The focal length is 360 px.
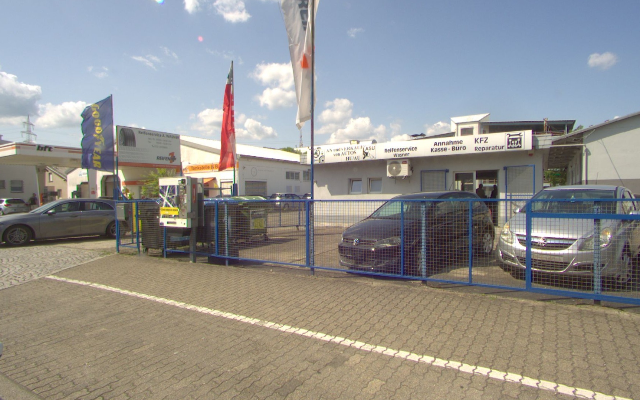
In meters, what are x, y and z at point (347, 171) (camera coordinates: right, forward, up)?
(1.26, 16.46, 1.25)

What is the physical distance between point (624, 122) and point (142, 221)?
105 feet

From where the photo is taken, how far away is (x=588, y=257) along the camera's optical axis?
192 inches

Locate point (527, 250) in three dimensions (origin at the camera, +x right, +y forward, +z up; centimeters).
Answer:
(309, 537, -72)

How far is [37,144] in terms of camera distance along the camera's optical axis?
82.3ft

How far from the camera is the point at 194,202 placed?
791 cm

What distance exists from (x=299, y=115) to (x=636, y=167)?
30.1 metres

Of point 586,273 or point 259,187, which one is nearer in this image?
point 586,273

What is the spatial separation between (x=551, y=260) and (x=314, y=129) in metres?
4.04

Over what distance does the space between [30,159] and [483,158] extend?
107 feet

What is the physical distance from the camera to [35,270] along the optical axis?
289 inches

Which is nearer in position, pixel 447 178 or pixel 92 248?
pixel 92 248

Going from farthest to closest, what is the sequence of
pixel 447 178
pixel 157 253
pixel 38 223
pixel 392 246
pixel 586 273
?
pixel 447 178 → pixel 38 223 → pixel 157 253 → pixel 392 246 → pixel 586 273

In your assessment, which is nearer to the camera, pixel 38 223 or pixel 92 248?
pixel 92 248

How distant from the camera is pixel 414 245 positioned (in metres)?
5.64

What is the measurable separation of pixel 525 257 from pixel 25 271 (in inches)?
355

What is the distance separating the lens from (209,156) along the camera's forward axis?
32.0 m

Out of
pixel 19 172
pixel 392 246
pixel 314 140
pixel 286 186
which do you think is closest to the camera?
pixel 392 246

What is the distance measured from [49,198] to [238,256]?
106ft

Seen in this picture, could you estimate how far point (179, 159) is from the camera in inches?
438

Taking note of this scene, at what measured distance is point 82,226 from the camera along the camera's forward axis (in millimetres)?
12424

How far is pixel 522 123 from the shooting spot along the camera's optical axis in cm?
6847

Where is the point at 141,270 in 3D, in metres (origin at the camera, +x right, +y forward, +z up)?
(-3.44, 7.09, -1.31)
